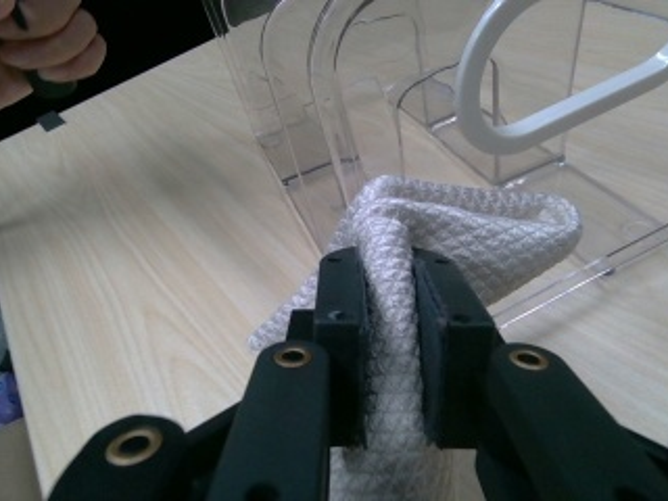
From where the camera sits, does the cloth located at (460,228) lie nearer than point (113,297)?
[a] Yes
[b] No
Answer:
[a] Yes
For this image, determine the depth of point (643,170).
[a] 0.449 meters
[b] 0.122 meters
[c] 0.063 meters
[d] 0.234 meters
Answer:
[d] 0.234 meters
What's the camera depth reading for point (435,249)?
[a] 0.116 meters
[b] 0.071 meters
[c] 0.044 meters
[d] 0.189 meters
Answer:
[a] 0.116 meters
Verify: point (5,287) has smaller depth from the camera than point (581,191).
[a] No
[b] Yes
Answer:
[a] No
